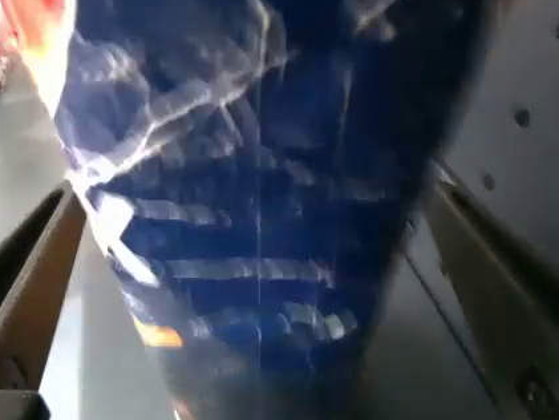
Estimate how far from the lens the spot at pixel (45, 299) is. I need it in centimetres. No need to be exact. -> 9 cm from the camera.
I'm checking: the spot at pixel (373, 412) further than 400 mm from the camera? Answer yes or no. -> No.
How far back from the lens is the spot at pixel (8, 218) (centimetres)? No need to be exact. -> The spot at pixel (8, 218) sits about 23 cm away.
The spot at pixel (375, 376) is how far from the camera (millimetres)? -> It's about 191 mm away.
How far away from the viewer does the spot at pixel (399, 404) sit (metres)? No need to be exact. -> It's 0.18 m away.
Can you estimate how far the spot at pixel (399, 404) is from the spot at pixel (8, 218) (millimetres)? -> Looks like 224 mm.
